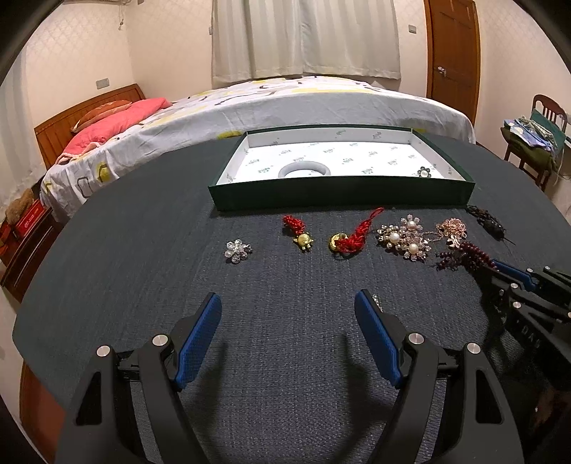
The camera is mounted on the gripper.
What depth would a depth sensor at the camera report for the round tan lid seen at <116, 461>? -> This image doesn't seem to have a round tan lid in it.
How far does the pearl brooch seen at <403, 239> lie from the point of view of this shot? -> 17.3 cm
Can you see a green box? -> yes
